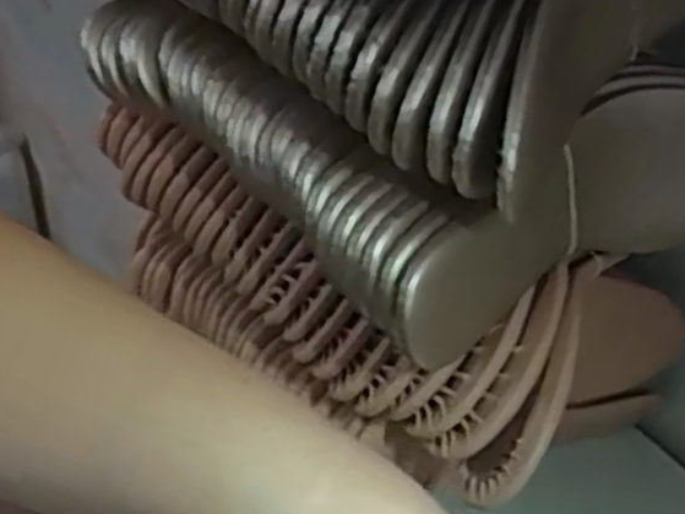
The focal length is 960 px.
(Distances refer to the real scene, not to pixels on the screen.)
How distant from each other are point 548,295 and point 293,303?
11.1 cm

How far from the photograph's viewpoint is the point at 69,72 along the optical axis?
5.164ft

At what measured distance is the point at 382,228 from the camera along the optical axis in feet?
1.156

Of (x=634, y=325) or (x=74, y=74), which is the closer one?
(x=634, y=325)

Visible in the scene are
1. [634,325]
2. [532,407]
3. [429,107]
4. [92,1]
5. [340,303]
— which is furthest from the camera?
[92,1]

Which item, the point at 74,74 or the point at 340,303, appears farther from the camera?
the point at 74,74

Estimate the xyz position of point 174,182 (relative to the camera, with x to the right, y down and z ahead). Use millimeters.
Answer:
(-83, -37, 475)

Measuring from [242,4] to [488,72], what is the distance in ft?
0.376

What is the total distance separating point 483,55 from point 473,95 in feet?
0.044

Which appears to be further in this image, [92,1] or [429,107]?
[92,1]

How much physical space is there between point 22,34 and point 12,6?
4.8cm

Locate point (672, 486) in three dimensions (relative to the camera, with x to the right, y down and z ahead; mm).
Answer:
(188, 131, 546)

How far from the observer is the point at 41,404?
0.748 ft

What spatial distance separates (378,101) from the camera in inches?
13.14

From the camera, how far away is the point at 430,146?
1.100 feet

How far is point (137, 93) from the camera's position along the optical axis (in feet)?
1.525

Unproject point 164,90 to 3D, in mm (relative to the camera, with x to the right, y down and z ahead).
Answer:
(-84, -79, 453)

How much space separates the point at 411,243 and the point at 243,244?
0.411ft

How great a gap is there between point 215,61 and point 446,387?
17.5 cm

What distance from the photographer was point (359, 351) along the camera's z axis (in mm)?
404

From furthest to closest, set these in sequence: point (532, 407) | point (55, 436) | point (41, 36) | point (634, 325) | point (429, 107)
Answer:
point (41, 36), point (634, 325), point (532, 407), point (429, 107), point (55, 436)

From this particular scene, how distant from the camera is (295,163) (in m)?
0.386

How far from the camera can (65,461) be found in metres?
0.229
